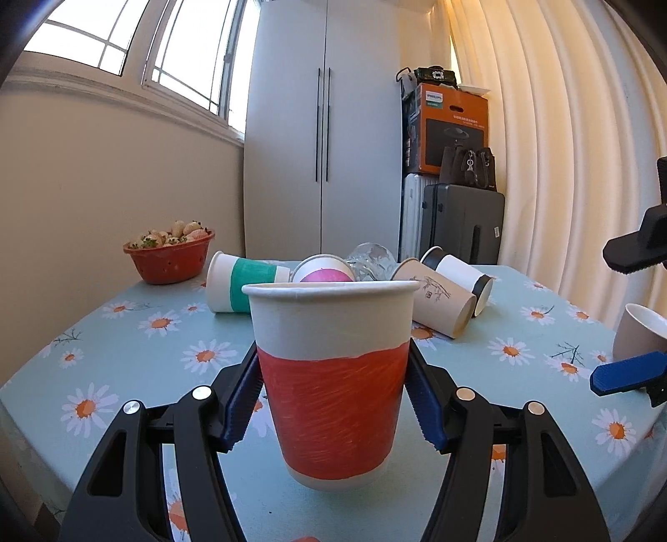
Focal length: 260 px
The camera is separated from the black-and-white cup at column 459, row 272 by 297 millimeters.
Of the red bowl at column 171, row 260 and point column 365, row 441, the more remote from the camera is the red bowl at column 171, row 260.
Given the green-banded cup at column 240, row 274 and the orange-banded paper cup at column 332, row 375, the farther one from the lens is the green-banded cup.
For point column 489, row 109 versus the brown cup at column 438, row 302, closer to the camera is the brown cup at column 438, row 302.
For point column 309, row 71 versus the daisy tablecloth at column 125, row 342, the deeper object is point column 309, row 71.
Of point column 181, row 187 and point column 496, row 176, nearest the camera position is point column 181, row 187.
